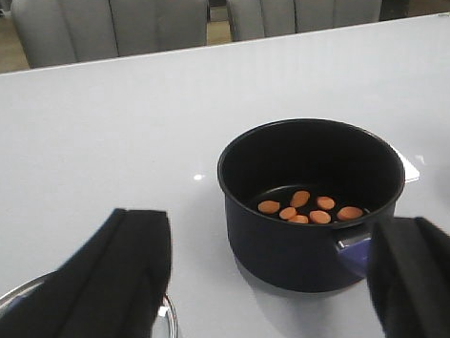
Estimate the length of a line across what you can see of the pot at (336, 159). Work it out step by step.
Actual size ≈ 17.4 cm
Edges: (270, 282), (331, 121)
Size in the image = sqrt((331 - 270)^2 + (282 - 121)^2) = 172 px
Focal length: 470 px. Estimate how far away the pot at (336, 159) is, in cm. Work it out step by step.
Distance = focal length * actual size / size in the image = 470 * 17.4 / 172 = 47.5 cm
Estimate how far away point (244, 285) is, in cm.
41.3
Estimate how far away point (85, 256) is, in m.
0.090
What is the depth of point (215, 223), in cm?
47.9
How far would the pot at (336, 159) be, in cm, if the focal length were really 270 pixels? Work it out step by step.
Distance = focal length * actual size / size in the image = 270 * 17.4 / 172 = 27.3 cm
